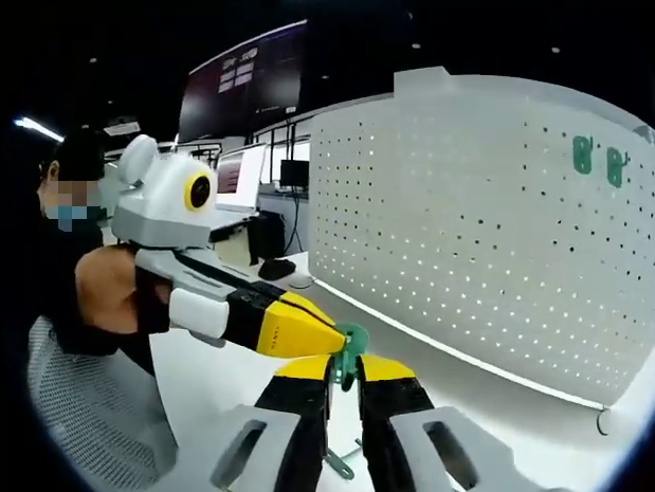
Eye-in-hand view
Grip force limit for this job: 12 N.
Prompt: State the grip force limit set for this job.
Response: 12 N

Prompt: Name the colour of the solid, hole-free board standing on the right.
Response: It's white, but it's full of holes.

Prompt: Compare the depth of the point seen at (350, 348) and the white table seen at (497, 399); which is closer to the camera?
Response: The point seen at (350, 348).

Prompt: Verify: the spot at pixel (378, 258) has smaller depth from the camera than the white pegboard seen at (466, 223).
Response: No.

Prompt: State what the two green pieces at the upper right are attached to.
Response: The white perforated board

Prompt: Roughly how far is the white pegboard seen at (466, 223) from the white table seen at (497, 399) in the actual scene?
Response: 24.5 cm.

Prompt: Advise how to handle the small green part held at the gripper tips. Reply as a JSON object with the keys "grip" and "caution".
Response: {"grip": "pinch it gently but firmly between the fingertips", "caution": "avoid squeezing or twisting it hard, and keep it clear of the other gripper when moving"}

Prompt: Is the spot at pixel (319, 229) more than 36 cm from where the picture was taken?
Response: Yes.

